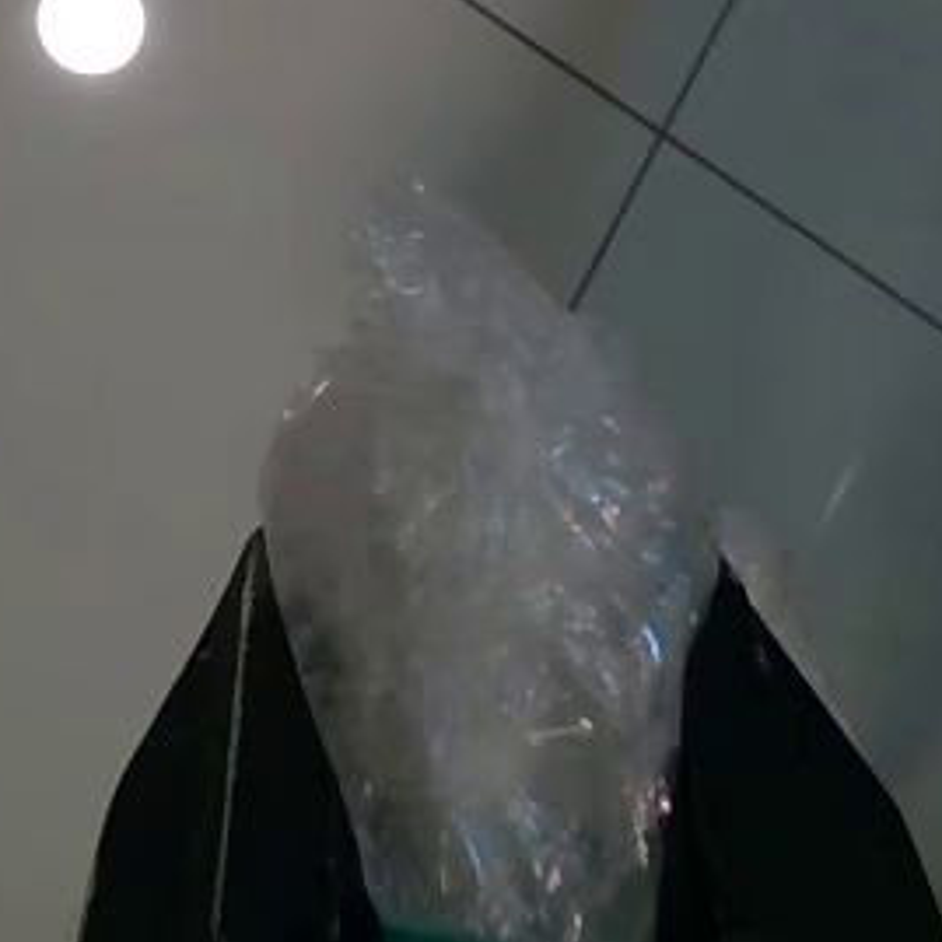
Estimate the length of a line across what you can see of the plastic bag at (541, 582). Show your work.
Actual size ≈ 2.5 cm
Opposite edges: (268, 532), (698, 612)
Size in the image = sqrt((698 - 268)^2 + (612 - 532)^2) = 437 px
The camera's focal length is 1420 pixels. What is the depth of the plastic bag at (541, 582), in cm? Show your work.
Depth = focal length * actual size / size in the image = 1420 * 2.5 / 437 = 8.1 cm
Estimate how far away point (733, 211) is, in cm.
82.6
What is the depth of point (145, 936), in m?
0.066
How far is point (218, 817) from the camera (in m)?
0.069
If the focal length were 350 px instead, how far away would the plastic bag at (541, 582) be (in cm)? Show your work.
Depth = focal length * actual size / size in the image = 350 * 2.5 / 437 = 2.0 cm
